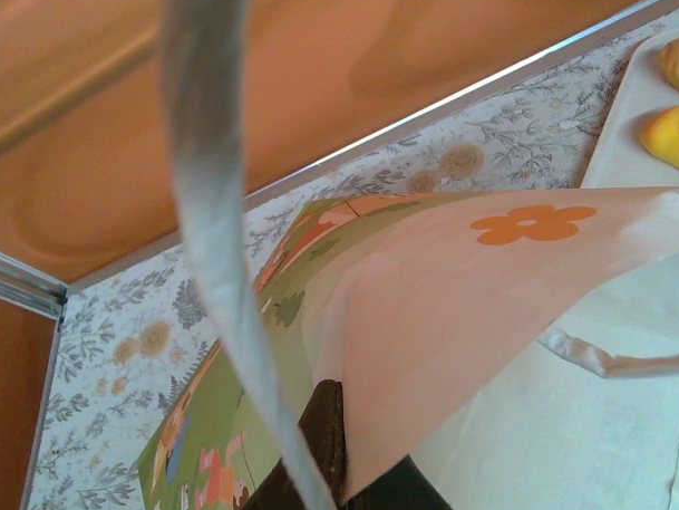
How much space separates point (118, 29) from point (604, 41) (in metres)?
0.43

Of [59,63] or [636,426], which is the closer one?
[636,426]

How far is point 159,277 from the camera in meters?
0.50

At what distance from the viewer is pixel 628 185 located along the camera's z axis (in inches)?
12.72

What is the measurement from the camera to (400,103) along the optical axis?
1.541 ft

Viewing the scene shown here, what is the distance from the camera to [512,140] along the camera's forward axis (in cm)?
39.0

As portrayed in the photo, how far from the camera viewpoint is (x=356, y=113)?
0.47m

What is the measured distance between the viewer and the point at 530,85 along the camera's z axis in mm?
410

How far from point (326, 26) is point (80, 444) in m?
0.47

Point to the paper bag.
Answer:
(457, 308)

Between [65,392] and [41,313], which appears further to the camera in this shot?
[41,313]

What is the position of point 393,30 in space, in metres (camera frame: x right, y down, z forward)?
(0.050, -0.210, 0.404)

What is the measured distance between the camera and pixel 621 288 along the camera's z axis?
0.953 ft

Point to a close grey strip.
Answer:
(206, 208)

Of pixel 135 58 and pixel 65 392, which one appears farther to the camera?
pixel 65 392

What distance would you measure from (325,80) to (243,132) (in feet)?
0.32

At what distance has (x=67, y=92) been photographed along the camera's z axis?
1.273 feet

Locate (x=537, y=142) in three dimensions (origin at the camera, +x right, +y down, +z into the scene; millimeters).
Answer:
(173, -98, 377)

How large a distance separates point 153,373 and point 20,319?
268 millimetres
